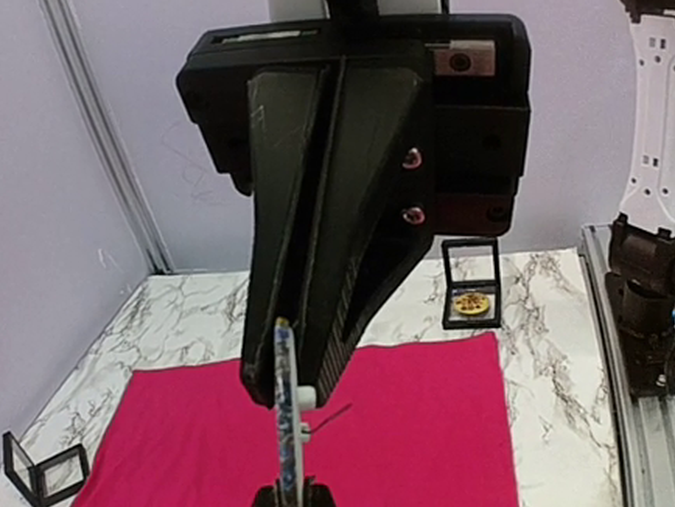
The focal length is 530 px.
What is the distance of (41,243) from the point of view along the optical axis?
0.69 meters

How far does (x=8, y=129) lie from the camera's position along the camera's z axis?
0.63 metres

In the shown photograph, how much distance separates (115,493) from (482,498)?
0.38 metres

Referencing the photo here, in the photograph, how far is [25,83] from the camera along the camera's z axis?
2.149 feet

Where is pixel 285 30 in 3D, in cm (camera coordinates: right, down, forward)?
(-1.5, -6.6, 14.5)

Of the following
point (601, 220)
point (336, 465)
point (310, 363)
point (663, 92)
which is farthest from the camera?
point (601, 220)

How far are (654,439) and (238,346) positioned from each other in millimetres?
504

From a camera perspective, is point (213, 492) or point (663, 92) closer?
point (663, 92)

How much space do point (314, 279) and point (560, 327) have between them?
0.53 m

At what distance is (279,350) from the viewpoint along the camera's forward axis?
0.317 ft

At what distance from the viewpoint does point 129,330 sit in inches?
29.99

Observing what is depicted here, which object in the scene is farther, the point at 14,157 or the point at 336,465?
the point at 14,157

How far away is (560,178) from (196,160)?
1.825 feet

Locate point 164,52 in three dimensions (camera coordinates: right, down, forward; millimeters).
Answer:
(-257, -302, 716)

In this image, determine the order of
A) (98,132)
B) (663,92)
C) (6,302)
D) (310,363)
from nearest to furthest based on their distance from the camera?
(310,363), (663,92), (6,302), (98,132)

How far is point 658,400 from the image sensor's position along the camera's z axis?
0.45 metres

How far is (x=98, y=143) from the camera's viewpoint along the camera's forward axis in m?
0.81

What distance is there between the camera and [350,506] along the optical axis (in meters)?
0.44

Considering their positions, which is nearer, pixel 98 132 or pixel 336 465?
pixel 336 465

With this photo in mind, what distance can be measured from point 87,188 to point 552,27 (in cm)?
73.1

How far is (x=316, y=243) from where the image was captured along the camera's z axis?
0.362 ft

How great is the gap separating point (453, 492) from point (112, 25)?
773 mm

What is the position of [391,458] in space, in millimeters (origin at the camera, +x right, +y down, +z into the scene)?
(53, 195, 475)
